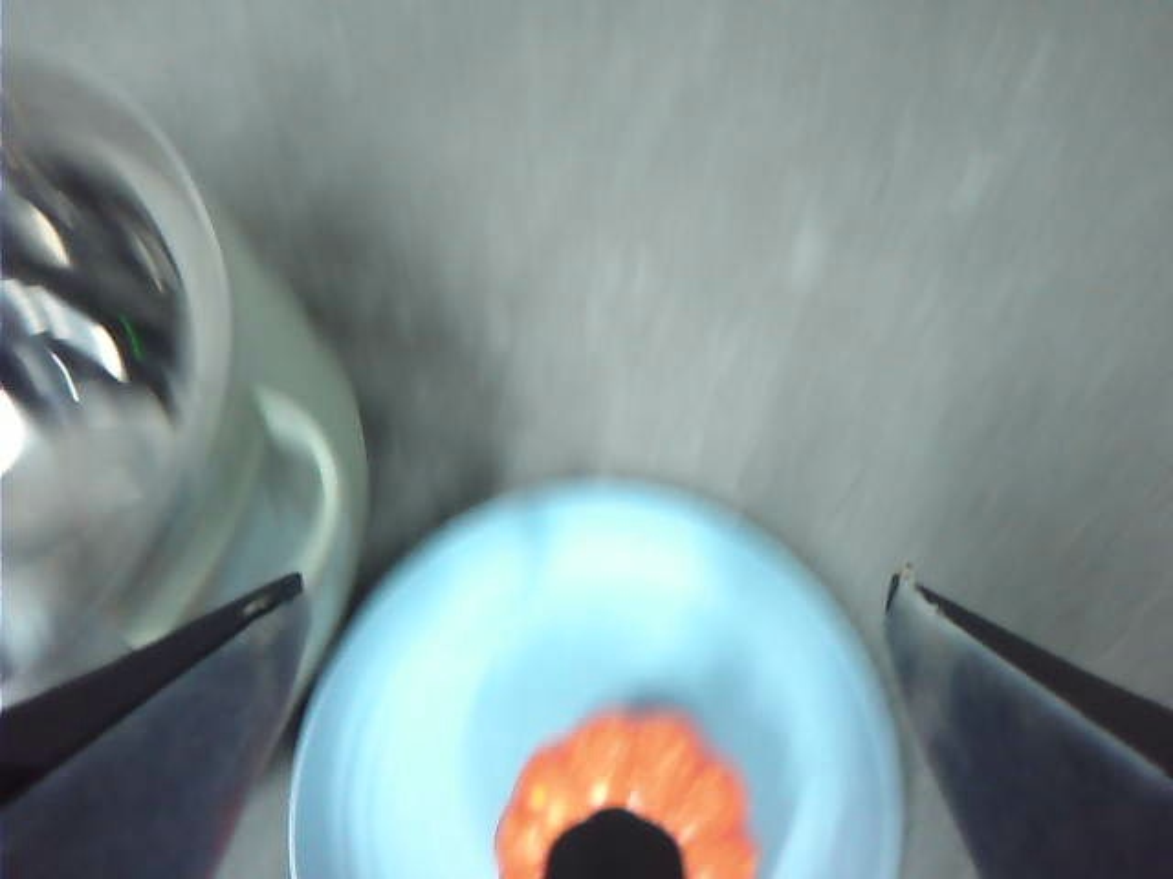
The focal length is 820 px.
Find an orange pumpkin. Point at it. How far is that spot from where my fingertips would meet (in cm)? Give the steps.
Where the fingertips would meet: pixel (600, 596), depth ≈ 13.4 cm
Orange pumpkin: pixel (646, 764), depth ≈ 24.4 cm
Ahead = object depth − fingertip depth = 24.4 − 13.4 = 11.0 cm
Right of the fingertips ≈ 1.3 cm
Down from the fingertips ≈ 7.1 cm
Total distance = √(ahead² + right² + down²) = √(11.0² + 1.3² + 7.1²) = 13.2 cm
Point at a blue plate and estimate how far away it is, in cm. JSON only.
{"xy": [563, 603], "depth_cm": 32.2}
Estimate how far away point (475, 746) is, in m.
0.303
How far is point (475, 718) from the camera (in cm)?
30.7
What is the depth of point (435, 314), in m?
0.388
